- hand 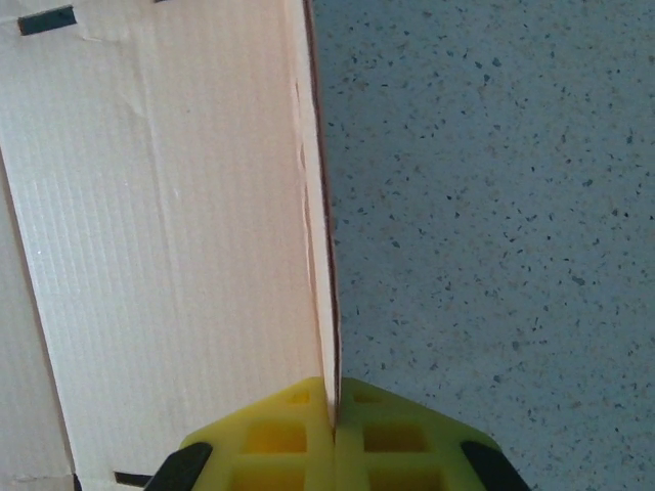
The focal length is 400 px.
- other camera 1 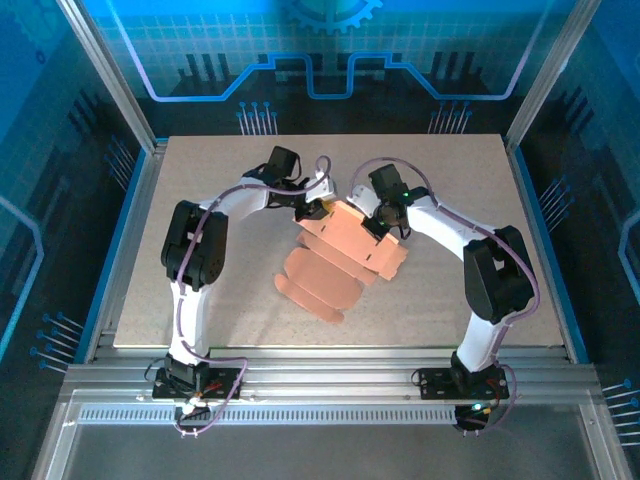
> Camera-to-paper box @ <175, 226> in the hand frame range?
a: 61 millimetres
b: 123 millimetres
b
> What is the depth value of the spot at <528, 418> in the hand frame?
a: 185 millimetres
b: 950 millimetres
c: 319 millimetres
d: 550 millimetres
a
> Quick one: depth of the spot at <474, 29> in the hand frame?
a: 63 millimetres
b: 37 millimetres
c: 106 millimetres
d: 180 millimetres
d
